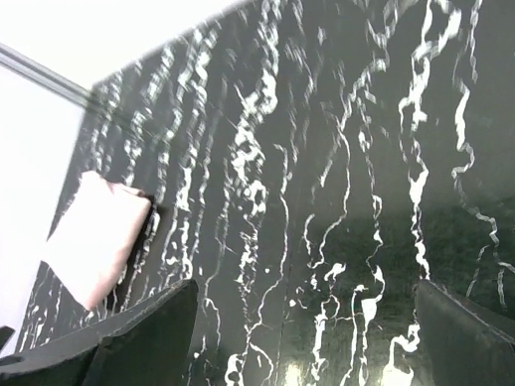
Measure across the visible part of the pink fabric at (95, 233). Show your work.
True span ≈ 16.4 cm
Opposite edges: (68, 289), (120, 185)
Apparent span = √((120 − 68)² + (289 − 185)²) = 116 px
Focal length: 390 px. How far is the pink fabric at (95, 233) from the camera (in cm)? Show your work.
Depth = focal length × true span / apparent span = 390 × 16.4 / 116 = 55.1 cm
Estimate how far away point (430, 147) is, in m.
0.33
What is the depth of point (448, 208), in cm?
30.9
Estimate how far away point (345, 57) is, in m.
0.42
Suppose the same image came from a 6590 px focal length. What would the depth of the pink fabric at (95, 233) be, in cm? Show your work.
Depth = focal length × true span / apparent span = 6590 × 16.4 / 116 = 931.7 cm
